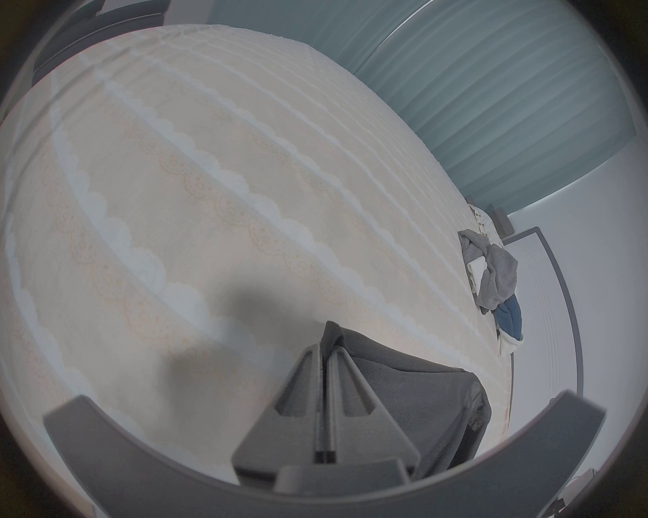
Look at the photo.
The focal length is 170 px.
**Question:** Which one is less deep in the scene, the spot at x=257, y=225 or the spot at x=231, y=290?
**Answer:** spot at x=231, y=290

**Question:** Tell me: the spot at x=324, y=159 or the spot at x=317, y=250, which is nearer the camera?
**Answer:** spot at x=317, y=250

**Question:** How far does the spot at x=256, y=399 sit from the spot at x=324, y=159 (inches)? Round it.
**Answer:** 8

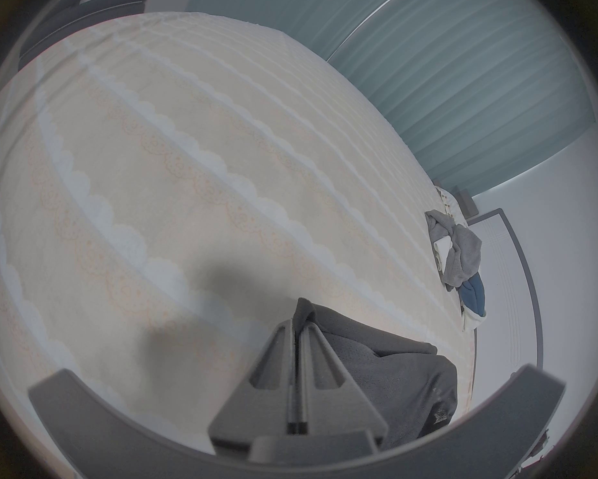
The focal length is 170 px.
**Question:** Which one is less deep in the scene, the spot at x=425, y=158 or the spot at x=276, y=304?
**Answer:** spot at x=276, y=304

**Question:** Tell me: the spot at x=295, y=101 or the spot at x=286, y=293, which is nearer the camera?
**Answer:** spot at x=286, y=293

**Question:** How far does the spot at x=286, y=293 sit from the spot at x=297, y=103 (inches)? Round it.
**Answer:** 10

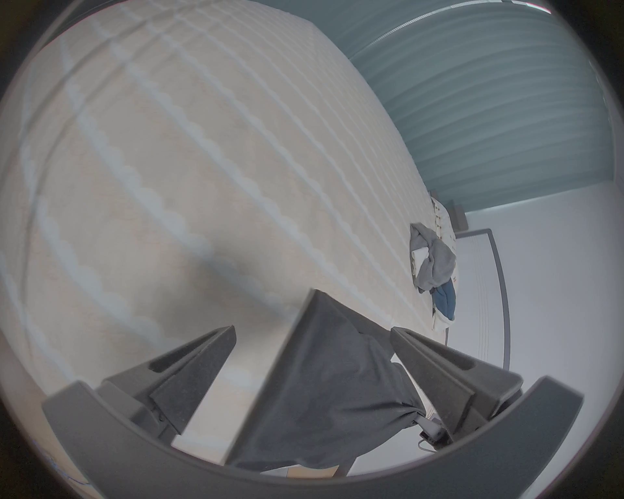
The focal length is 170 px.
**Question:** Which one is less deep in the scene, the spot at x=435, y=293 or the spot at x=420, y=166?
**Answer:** spot at x=435, y=293

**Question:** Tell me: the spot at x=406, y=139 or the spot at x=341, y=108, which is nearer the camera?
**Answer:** spot at x=341, y=108

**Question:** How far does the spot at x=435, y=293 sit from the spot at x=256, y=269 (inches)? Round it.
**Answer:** 31

